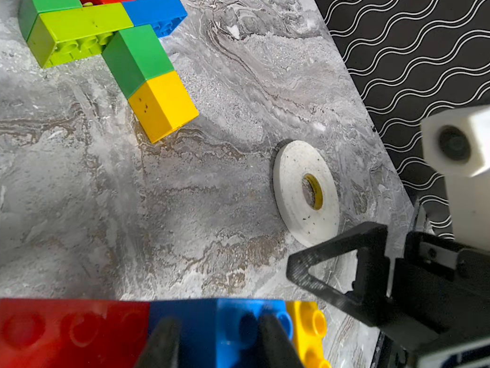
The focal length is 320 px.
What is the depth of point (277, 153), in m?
0.349
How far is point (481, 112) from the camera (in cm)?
16.2
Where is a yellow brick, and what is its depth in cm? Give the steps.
Location: (162, 104)
Opposite edges: (138, 119), (186, 91)
Size in pixels = √((186 - 138)² + (119 - 91)²) = 56 px
True size ≈ 4.0 cm
Depth = focal length · true size / size in pixels = 320 · 4.0 / 56 = 22.9 cm
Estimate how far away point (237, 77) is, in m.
0.339
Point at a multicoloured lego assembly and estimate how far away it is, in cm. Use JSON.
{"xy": [90, 12], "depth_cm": 20.3}
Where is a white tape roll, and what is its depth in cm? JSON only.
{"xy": [313, 222], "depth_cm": 34.3}
